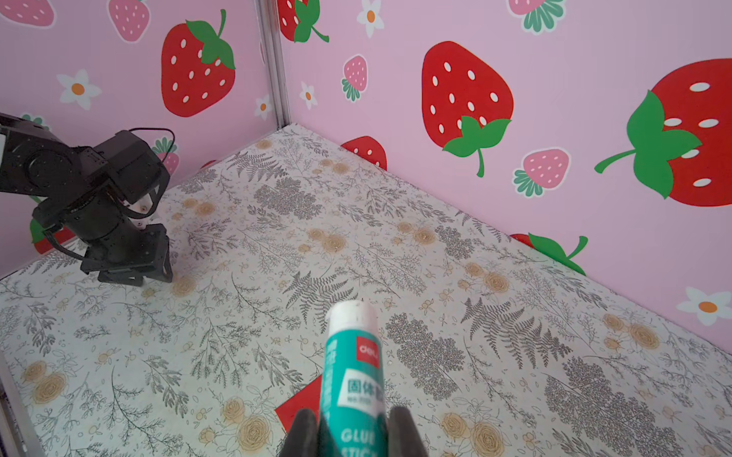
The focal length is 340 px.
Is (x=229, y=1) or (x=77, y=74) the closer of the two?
(x=77, y=74)

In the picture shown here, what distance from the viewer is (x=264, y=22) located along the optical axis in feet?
2.474

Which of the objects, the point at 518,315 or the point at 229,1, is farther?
the point at 229,1

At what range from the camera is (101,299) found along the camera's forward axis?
509mm

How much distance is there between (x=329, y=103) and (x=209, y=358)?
1.865ft

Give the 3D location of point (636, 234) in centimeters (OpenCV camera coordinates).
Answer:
(38.8, 0.8, 50.3)

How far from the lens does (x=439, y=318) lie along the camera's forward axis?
516 millimetres

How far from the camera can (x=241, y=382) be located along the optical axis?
1.423 feet

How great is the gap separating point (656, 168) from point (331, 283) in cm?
46.8

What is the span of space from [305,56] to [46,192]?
1.904 ft

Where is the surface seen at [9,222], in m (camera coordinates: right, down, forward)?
(-0.621, -0.009, 0.555)

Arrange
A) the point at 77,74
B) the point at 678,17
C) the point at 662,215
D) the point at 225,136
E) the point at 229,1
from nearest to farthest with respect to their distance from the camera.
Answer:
1. the point at 678,17
2. the point at 662,215
3. the point at 77,74
4. the point at 229,1
5. the point at 225,136

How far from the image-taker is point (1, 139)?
11.39 inches

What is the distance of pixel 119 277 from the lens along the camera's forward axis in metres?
0.442

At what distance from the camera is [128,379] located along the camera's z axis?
0.428 metres

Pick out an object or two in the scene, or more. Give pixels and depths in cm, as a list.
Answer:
- worktop (552, 360): 47.7 cm
- glue stick (353, 397): 8.4 cm

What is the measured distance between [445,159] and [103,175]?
535mm

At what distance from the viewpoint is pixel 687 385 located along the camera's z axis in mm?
462
